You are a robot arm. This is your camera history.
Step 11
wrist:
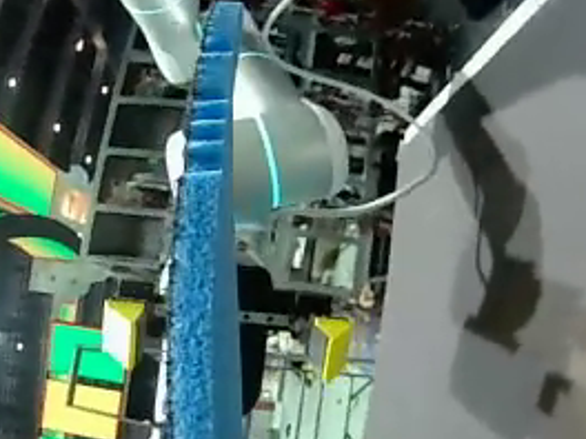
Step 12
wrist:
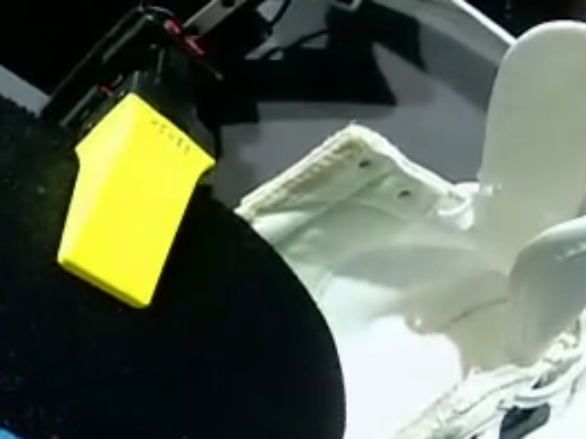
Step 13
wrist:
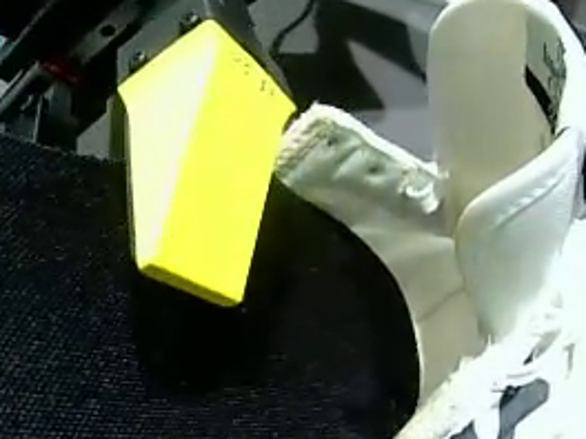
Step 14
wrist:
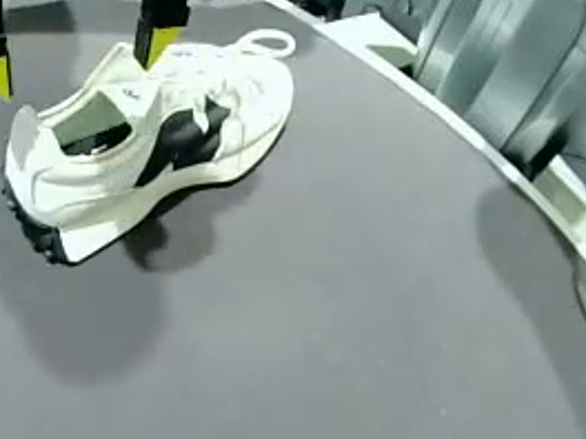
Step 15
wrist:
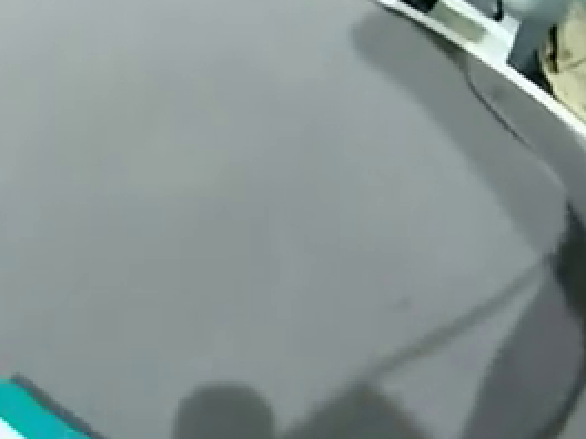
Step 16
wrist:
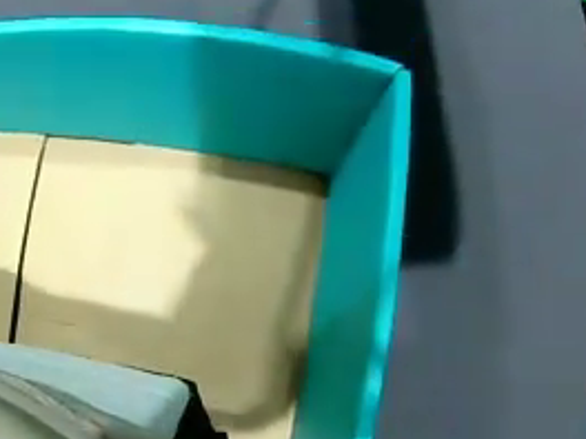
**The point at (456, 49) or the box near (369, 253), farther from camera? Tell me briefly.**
Farther: the point at (456, 49)

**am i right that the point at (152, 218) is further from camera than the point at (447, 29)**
Nope

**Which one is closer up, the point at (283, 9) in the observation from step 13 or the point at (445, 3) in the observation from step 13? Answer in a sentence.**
The closer one is the point at (283, 9) in the observation from step 13.

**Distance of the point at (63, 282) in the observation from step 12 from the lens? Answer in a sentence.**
Its depth is about 7 centimetres.

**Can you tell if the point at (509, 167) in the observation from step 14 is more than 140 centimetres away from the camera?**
Nope

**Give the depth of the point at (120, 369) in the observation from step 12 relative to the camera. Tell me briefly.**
Depth: 7 centimetres.

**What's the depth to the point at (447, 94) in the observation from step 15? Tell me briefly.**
52 centimetres.

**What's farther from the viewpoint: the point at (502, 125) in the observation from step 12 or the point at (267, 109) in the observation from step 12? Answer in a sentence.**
I'd go with the point at (267, 109) in the observation from step 12.

